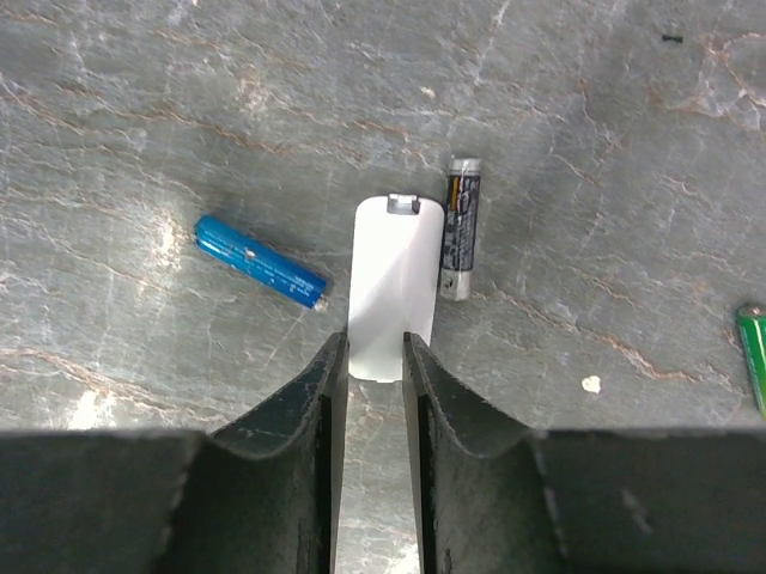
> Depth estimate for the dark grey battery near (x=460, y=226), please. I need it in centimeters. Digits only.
14.4
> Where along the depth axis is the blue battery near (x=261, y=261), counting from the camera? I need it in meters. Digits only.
0.139
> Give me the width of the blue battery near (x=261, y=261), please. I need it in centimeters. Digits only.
1.0
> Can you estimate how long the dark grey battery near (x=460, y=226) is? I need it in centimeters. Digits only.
4.3
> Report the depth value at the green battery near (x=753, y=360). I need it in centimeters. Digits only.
15.5
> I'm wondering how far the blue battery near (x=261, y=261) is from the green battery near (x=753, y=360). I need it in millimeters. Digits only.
165
